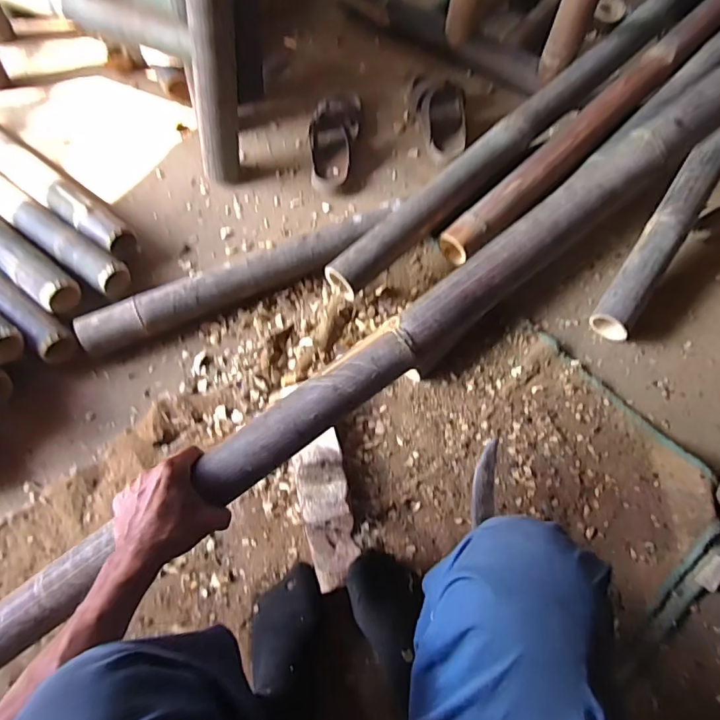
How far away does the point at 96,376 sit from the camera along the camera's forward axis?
836 mm

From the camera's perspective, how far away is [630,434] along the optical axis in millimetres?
805

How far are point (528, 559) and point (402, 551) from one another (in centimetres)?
43.8

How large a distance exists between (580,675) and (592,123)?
937 mm

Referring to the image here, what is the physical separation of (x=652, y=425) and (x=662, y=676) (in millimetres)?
361

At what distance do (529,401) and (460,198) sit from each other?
370mm

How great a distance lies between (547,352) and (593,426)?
0.141 meters

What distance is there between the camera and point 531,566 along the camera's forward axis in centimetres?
32.3

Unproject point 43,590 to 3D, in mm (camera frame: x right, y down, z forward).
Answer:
(-338, 246, 534)

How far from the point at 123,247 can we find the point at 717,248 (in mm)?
1100

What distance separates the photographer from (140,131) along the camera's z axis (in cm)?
113.9

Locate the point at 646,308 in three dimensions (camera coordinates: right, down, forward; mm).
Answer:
(500, -89, 873)

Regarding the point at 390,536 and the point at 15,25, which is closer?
the point at 390,536

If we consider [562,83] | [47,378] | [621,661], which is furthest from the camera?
[562,83]

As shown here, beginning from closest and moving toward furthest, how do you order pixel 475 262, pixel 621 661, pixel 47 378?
pixel 475 262
pixel 621 661
pixel 47 378

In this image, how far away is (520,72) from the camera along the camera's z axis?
1.124 metres

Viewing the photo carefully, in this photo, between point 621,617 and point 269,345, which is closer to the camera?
point 621,617

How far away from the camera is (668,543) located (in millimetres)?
731

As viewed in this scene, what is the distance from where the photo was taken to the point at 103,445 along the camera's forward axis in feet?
2.564

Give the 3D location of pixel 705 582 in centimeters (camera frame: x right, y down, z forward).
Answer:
(48.9, 31.5, 70.7)

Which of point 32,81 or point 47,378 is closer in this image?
point 47,378

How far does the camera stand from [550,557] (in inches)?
12.89

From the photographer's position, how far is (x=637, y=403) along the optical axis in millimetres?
840
